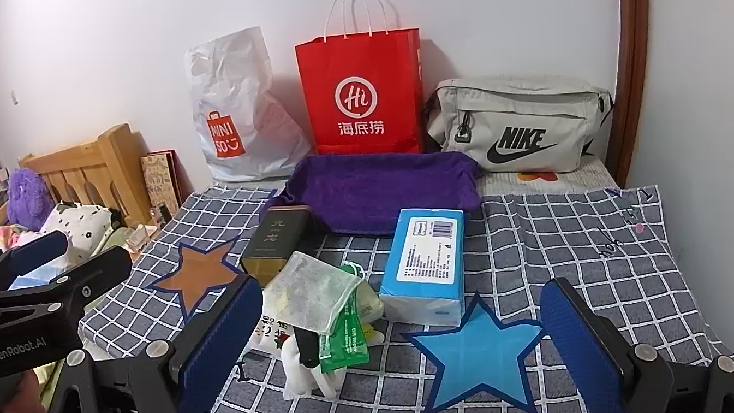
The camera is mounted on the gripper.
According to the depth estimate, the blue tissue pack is 35.7 cm from the camera.
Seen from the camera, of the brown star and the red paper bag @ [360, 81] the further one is the red paper bag.
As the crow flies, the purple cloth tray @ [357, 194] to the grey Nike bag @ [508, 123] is 31.6 cm.
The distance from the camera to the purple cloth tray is 62.4 cm.
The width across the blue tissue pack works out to 8.9 cm.
